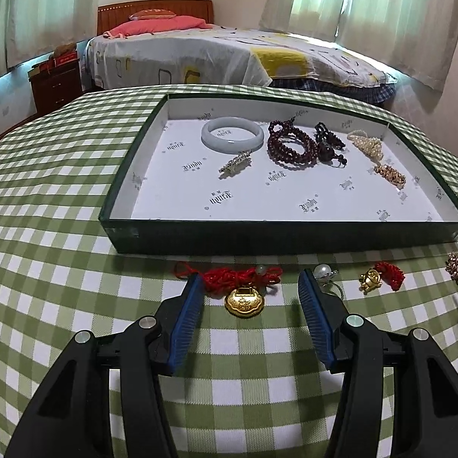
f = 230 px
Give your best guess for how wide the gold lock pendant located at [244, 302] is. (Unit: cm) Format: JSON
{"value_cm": 2.2}
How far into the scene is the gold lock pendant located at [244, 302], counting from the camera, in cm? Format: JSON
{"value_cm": 12.3}
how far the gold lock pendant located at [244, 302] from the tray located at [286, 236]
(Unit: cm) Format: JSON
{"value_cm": 4.5}
